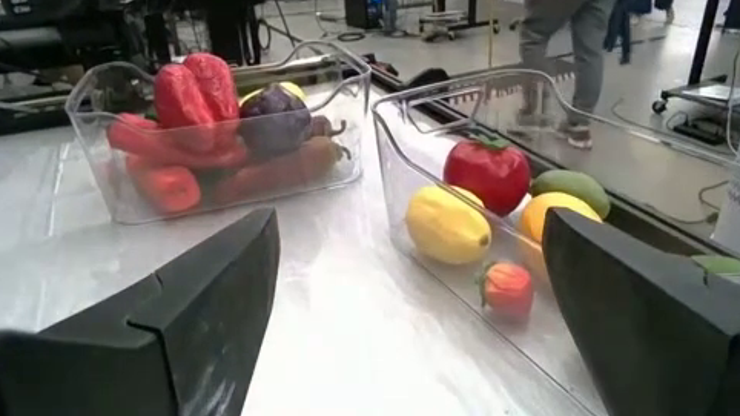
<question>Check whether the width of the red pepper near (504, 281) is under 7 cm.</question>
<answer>Yes.</answer>
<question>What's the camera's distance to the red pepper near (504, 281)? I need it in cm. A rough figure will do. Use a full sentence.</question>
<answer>The camera sees the red pepper near (504, 281) at a depth of 32 cm.</answer>
